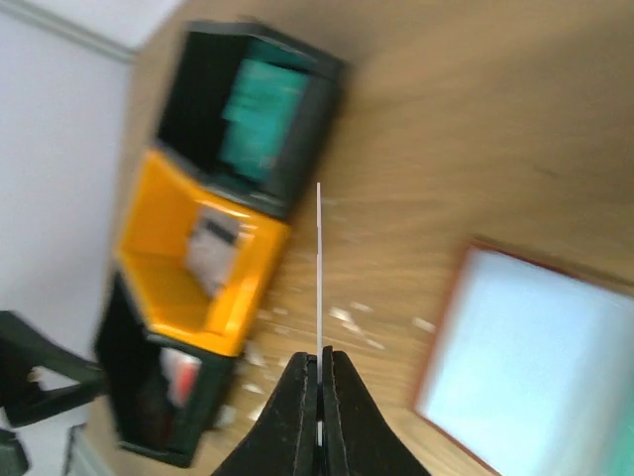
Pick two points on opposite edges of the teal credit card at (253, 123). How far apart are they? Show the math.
True size ~ 9.6 cm
Endpoints: (235, 171), (276, 67)
Size in the image = sqrt((276 - 235)**2 + (171 - 67)**2) = 112 px
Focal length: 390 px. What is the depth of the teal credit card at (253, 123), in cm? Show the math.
Depth = focal length * true size / size in the image = 390 * 9.6 / 112 = 33.4 cm
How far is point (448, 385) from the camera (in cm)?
21.3
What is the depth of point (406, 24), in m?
0.27
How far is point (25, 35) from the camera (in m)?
0.66
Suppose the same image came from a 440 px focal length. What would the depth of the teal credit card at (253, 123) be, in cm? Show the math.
Depth = focal length * true size / size in the image = 440 * 9.6 / 112 = 37.7 cm
